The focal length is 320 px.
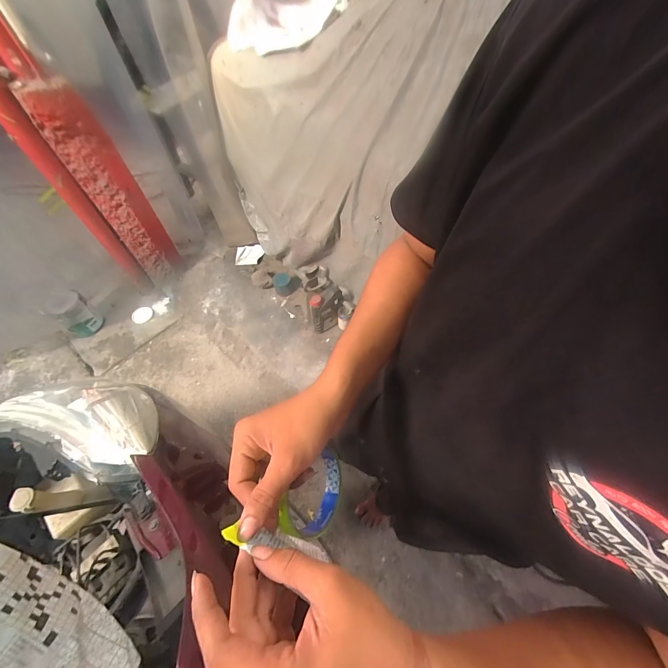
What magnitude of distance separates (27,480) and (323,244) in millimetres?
1180

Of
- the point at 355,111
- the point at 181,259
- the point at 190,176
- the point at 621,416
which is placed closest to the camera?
the point at 621,416

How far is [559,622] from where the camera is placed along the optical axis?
0.857ft

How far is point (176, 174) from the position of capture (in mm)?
2014

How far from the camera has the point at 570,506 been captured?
213mm

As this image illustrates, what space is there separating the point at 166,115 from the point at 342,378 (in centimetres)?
192.3

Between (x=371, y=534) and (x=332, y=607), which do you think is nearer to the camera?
(x=332, y=607)

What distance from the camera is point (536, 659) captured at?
221 mm

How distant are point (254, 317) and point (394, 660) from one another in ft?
5.32

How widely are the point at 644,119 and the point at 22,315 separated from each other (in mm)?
2079

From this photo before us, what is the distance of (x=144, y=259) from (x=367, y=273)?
3.852 ft

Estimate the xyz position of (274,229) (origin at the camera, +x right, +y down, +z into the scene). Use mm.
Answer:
(-312, -549, 1665)

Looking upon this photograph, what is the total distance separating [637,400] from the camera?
6.40 inches

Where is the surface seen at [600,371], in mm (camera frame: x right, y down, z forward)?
(145, 20, 173)

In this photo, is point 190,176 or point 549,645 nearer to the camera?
point 549,645

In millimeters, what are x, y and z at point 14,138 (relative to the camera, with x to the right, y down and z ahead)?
(-1096, -671, 1092)

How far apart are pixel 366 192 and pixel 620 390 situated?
1.08 meters

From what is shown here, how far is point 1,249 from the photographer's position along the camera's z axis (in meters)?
1.37

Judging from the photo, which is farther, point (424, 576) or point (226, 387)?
point (226, 387)

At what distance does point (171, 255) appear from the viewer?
67.57 inches

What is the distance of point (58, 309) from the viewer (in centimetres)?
156.7

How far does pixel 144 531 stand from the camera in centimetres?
51.5

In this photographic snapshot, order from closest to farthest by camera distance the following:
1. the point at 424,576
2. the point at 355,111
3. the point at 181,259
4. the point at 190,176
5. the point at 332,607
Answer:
the point at 332,607
the point at 355,111
the point at 424,576
the point at 181,259
the point at 190,176
